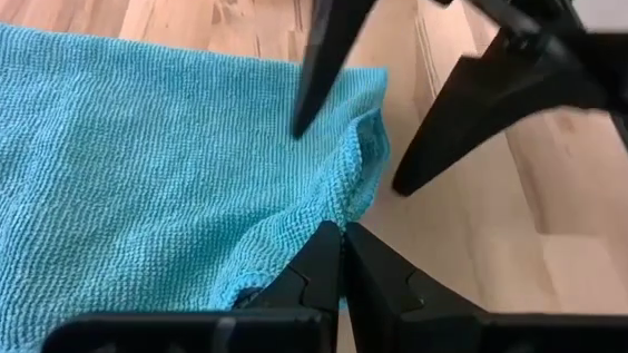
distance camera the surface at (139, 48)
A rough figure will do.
Estimated at 18 centimetres.
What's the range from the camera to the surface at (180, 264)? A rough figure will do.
The surface at (180, 264) sits about 14 centimetres away.
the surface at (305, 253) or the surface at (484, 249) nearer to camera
The surface at (305, 253) sits closer.
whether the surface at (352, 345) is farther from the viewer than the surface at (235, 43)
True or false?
false
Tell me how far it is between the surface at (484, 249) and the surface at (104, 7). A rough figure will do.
Around 23 centimetres, point to point.
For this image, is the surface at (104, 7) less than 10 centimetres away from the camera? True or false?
false
